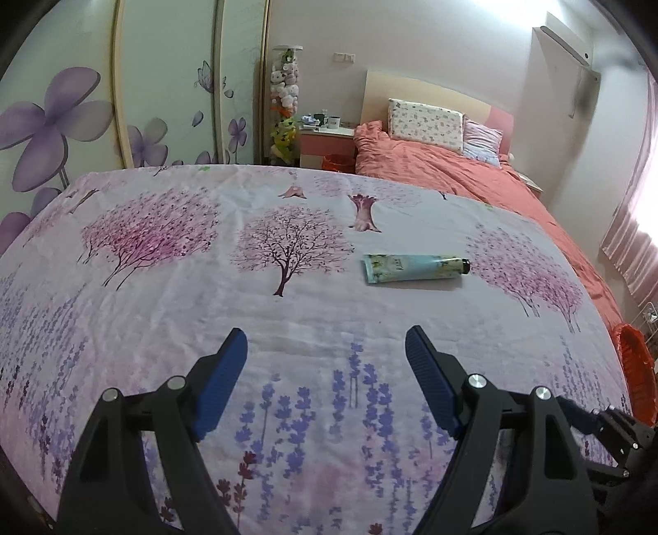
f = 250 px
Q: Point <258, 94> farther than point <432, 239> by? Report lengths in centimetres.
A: 137.1 cm.
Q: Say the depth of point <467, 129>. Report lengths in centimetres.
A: Roughly 168.8 cm.
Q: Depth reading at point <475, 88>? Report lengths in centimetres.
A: Looks like 154.1 cm.
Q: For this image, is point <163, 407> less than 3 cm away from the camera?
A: No.
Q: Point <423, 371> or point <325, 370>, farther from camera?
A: The farther one is point <325, 370>.
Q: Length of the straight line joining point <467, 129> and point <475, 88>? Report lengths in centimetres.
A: roughly 45.9 cm
